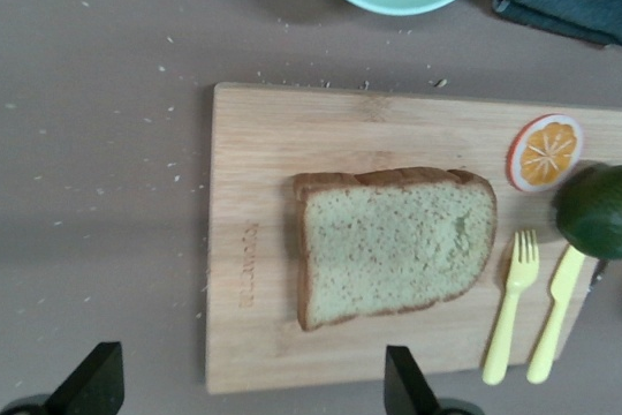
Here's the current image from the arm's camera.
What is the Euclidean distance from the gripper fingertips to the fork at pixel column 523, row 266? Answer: 26.4cm, roughly.
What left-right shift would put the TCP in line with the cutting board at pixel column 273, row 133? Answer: Approximately 0.4cm right.
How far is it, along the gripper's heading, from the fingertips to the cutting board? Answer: It's 11.8cm.
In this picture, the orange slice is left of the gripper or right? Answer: Right.
